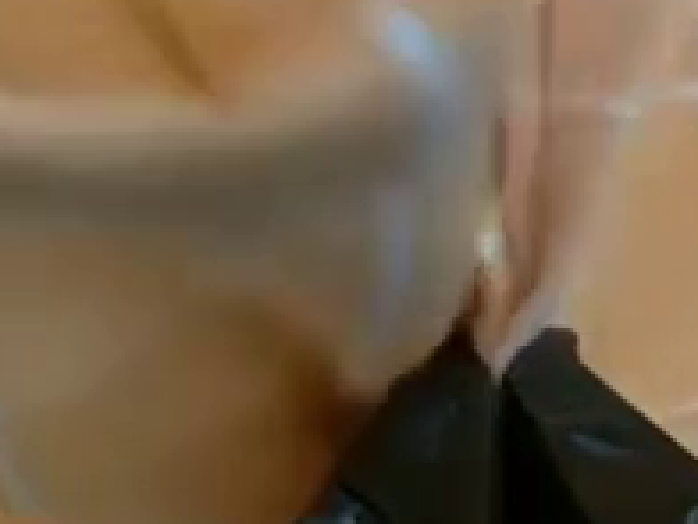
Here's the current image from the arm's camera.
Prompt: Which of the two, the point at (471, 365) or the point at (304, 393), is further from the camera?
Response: It would be the point at (304, 393).

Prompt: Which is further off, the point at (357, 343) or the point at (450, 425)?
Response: I think the point at (357, 343).

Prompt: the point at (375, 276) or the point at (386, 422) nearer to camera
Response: The point at (386, 422), I think.

